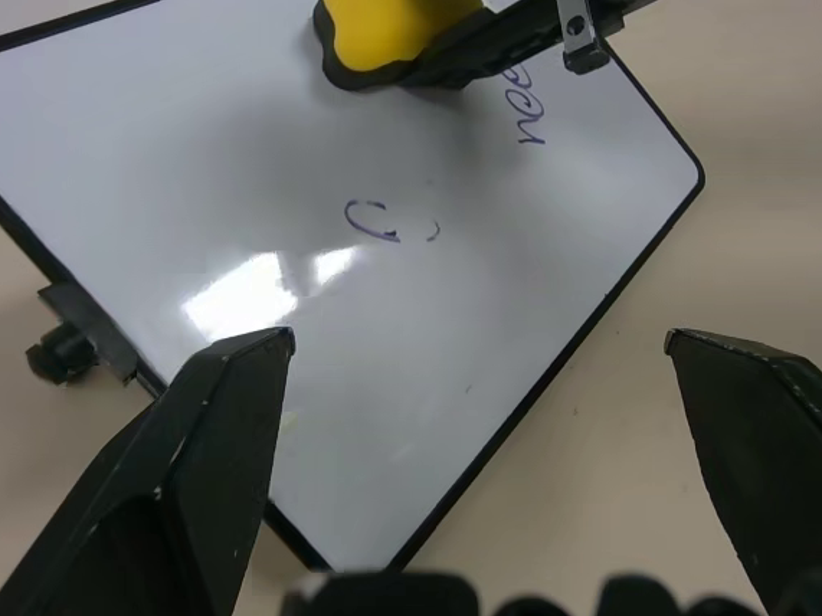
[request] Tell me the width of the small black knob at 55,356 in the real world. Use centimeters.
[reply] Something like 1.5 cm.
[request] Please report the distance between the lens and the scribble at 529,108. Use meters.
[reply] Approximately 0.261 m.
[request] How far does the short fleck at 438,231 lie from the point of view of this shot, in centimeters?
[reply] Roughly 21.6 cm.
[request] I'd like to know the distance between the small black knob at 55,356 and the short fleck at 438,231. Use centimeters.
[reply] About 12.8 cm.
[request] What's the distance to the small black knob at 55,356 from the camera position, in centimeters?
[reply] 14.2 cm.
